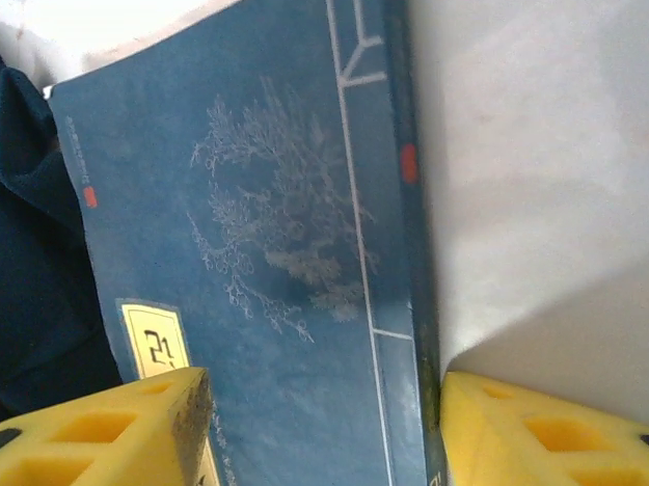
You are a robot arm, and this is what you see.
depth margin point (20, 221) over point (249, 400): 40 mm
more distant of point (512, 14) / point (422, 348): point (422, 348)
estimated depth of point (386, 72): 70 mm
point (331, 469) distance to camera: 110 mm
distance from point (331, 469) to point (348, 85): 97 mm
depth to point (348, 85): 75 mm
